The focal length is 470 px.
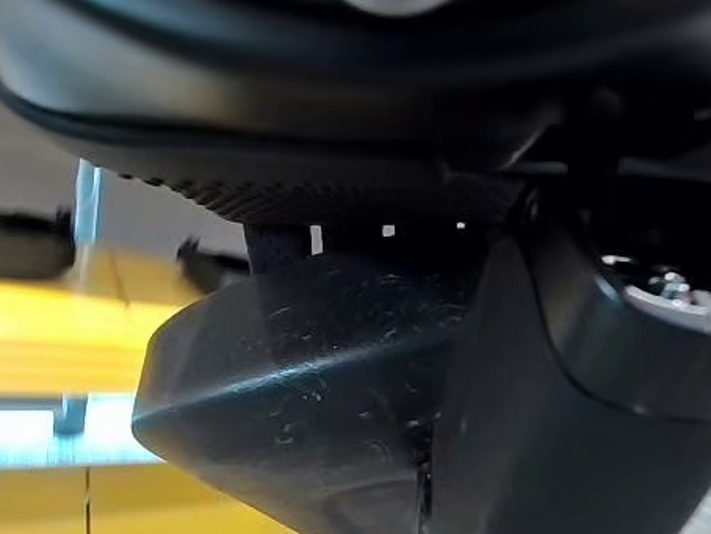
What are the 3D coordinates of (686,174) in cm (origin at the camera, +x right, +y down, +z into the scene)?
(3.9, -1.1, 5.6)

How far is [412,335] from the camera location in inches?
3.06

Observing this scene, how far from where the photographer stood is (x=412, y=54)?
51 mm

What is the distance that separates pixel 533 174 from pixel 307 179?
1.15 inches

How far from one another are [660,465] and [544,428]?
0.050 ft

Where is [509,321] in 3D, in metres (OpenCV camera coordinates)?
(0.021, 0.008, 0.064)

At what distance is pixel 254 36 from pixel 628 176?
1.75 inches

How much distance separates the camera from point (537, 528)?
6.7 centimetres

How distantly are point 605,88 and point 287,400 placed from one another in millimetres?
66

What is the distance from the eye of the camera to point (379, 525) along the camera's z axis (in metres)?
0.096

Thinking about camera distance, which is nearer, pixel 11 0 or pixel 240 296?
pixel 11 0

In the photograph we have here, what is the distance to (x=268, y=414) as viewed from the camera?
8.5 centimetres

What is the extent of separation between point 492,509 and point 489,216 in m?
0.046

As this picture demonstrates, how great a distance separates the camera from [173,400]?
92 mm

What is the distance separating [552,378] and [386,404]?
3.2 cm

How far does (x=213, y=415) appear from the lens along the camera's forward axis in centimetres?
8.8

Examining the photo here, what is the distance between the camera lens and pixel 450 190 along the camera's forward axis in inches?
2.54

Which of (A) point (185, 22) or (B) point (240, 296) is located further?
(B) point (240, 296)

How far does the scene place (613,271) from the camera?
54 mm

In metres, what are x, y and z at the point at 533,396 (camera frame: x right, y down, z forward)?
(0.024, 0.018, 0.061)

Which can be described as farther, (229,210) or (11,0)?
(229,210)
